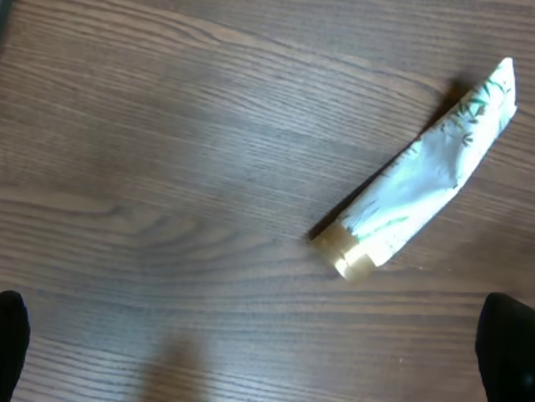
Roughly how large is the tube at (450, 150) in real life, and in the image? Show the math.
Physical size ≈ 19.8 cm
Edges: (335, 266), (514, 86)
Apparent size = √((514 - 335)² + (266 - 86)²) = 254 px
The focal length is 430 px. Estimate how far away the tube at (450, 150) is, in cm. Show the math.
Depth = focal length · physical size / apparent size = 430 · 19.8 / 254 = 33.5 cm
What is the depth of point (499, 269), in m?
0.381
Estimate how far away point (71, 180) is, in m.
0.343
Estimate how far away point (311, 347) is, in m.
0.368
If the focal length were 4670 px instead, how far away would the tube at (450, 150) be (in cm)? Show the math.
Depth = focal length · physical size / apparent size = 4670 · 19.8 / 254 = 364.0 cm
